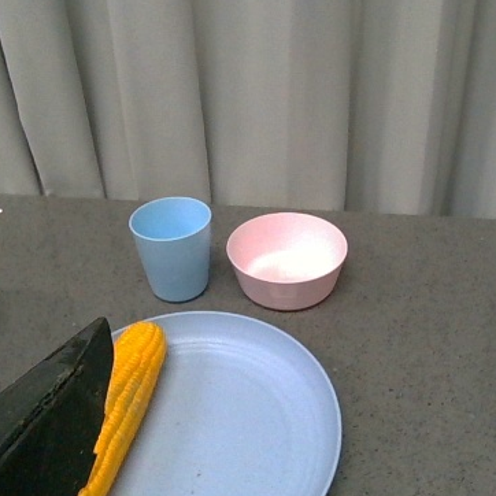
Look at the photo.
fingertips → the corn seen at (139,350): 35.4 centimetres.
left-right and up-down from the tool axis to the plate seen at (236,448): 4.1 centimetres left, 27.6 centimetres down.
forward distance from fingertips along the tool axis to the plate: 17.7 centimetres.
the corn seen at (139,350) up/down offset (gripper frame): 23.7 centimetres down.
